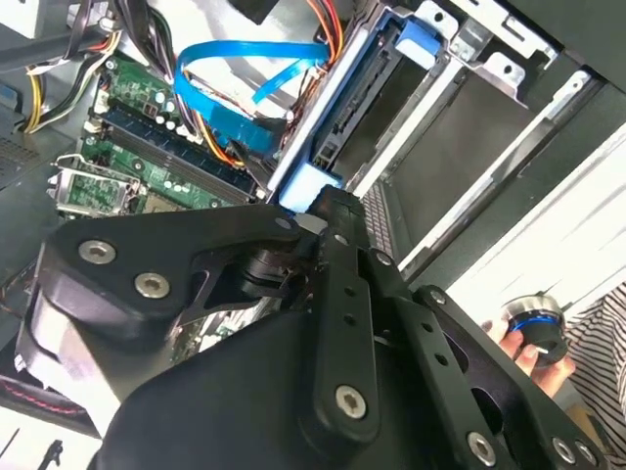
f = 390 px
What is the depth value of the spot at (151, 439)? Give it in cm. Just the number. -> 5.2
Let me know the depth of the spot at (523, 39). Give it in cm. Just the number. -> 14.1
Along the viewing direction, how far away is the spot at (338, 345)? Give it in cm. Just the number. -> 7.3
